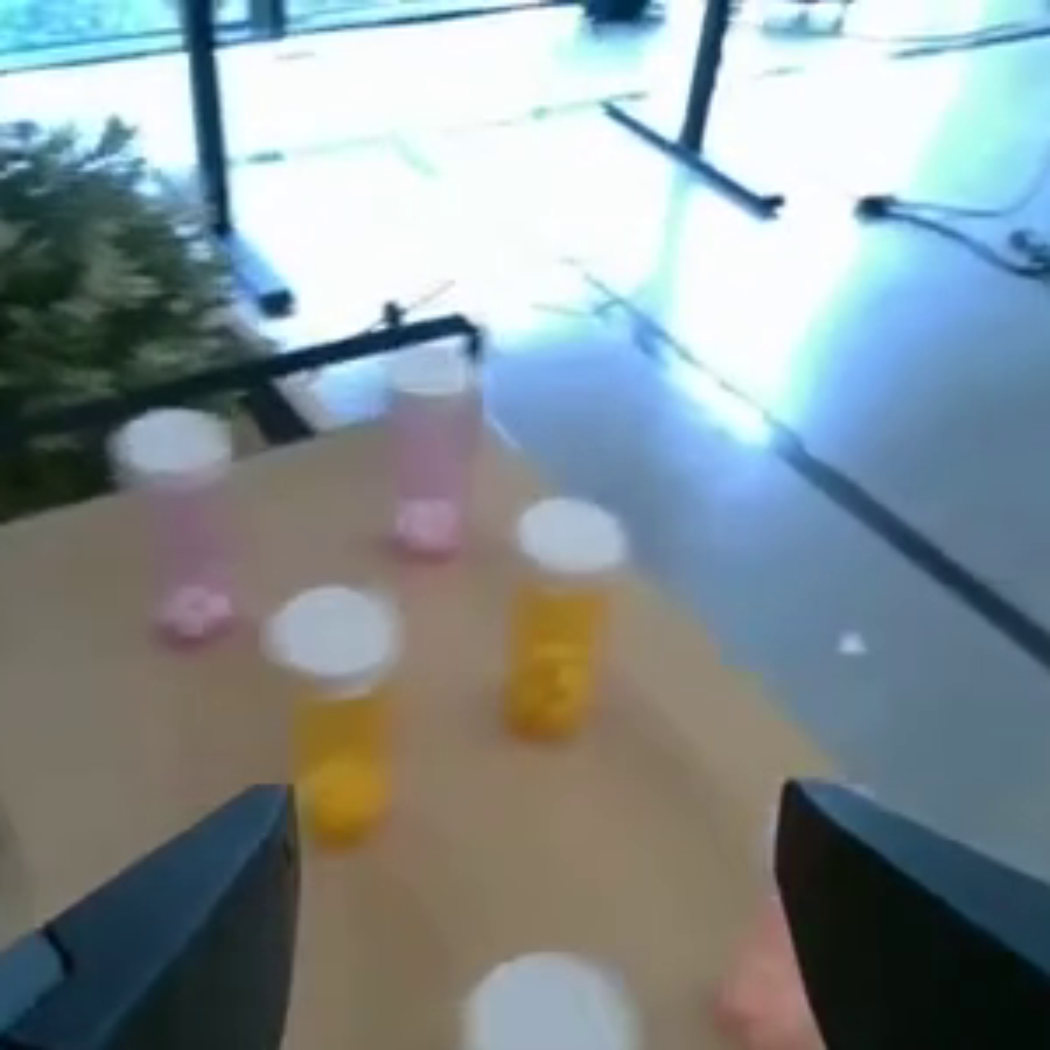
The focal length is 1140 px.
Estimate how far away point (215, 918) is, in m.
0.08
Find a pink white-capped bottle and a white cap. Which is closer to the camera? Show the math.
Pink white-capped bottle: at (173, 442), depth ~ 28.6 cm
White cap: at (547, 1002), depth ~ 17.9 cm
Compare the depths: 17.9 < 28.6
Closer to the camera: white cap
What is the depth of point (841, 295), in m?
2.61
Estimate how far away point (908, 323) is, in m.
2.53
